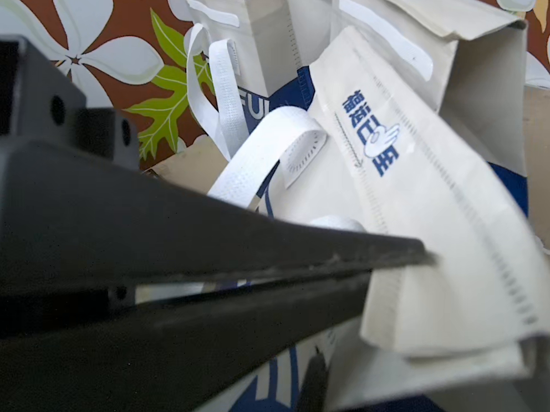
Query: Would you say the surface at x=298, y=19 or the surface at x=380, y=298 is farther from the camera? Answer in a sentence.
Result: The surface at x=298, y=19 is more distant.
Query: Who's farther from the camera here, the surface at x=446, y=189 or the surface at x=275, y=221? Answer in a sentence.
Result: The surface at x=446, y=189 sits farther back.
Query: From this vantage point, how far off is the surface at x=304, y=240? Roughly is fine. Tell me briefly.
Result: Around 0.07 m.
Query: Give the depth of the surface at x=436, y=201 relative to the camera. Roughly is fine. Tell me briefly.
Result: Maybe 0.09 m.
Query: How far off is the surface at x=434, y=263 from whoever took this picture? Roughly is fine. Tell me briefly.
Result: Around 0.08 m.
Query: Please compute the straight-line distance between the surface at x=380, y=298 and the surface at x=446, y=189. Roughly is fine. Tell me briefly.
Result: About 0.03 m.
